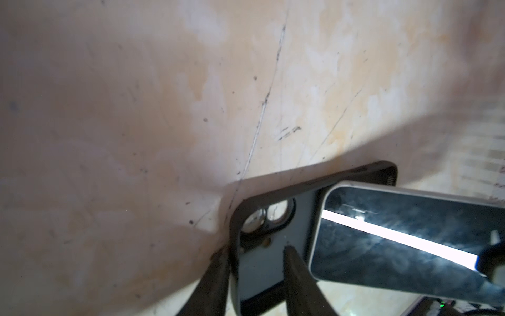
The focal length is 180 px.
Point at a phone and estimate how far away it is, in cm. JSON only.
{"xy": [400, 239], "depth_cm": 11.5}
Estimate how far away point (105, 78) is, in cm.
5.9
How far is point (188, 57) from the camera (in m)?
0.069
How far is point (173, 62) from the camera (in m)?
0.067
